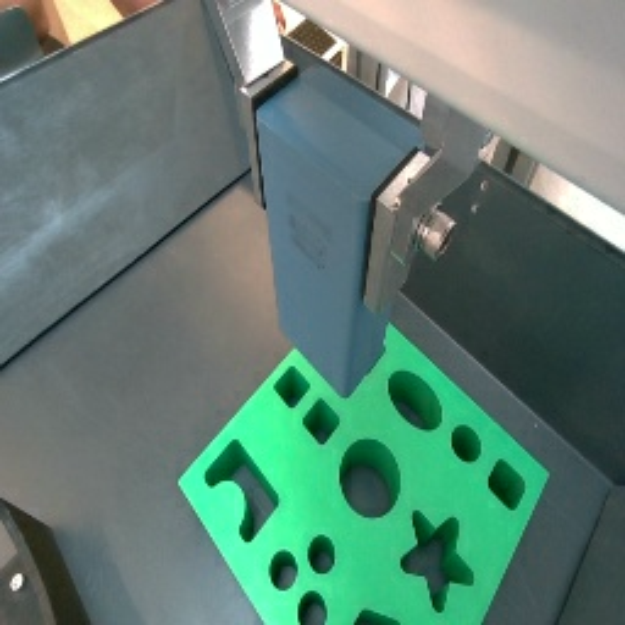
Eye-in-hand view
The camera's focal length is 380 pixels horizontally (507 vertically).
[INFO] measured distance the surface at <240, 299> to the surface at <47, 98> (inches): 11.8
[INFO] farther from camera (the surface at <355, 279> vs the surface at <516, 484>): surface at <516, 484>
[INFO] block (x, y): <318, 269>
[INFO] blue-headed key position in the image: not found
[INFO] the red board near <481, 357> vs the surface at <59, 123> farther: red board not visible
